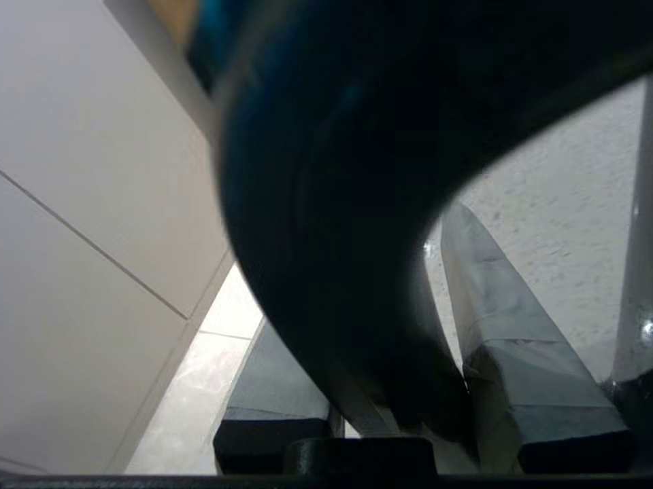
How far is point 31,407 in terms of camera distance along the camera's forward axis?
92.3cm

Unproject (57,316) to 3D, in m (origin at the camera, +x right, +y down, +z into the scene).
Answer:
(-0.555, 0.149, 0.939)

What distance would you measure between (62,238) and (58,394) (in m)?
0.323

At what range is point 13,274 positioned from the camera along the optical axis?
0.893 metres

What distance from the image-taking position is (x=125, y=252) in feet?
3.460

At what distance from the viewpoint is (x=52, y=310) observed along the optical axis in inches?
36.58

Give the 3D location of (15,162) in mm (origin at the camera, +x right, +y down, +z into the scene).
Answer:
(-608, -161, 895)

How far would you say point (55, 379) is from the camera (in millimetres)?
929

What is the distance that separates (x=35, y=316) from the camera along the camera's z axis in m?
0.906

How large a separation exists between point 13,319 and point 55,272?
4.48 inches

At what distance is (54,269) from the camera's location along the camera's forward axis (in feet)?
3.065

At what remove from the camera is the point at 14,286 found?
0.890 m

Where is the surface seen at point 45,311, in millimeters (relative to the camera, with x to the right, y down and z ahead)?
(-569, 136, 921)

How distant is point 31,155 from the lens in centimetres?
91.2
